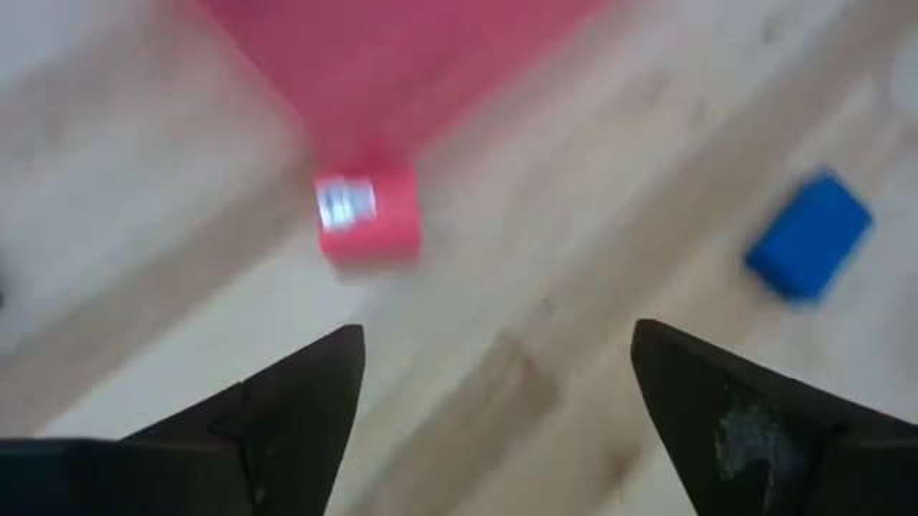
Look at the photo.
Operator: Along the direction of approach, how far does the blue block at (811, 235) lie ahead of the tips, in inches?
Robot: 4.7 in.
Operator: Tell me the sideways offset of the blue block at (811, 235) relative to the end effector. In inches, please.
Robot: 6.2 in to the right.
